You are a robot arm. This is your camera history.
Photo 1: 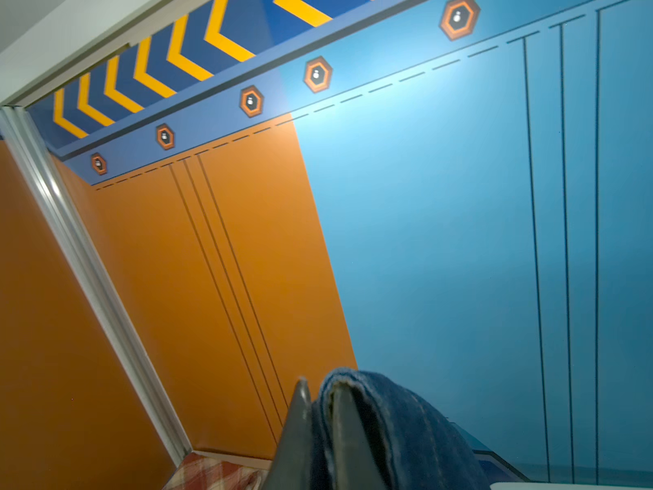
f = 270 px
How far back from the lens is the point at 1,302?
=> About 55 cm.
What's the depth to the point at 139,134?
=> About 53 cm.
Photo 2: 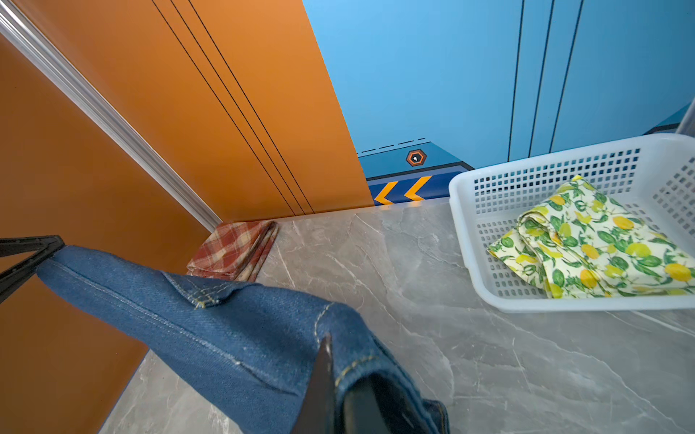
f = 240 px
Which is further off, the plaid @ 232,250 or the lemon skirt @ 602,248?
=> The plaid.
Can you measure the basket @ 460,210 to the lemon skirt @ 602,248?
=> About 20 cm.
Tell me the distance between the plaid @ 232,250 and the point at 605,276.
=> About 80 cm.
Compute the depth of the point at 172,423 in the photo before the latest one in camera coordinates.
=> About 83 cm.
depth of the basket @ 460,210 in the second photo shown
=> About 44 cm.
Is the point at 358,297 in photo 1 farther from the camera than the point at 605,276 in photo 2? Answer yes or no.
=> Yes.
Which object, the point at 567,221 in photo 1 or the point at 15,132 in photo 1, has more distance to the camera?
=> The point at 15,132 in photo 1.
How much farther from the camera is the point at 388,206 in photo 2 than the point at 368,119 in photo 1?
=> 26 cm.
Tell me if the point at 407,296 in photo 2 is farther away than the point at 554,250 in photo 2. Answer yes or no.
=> Yes.
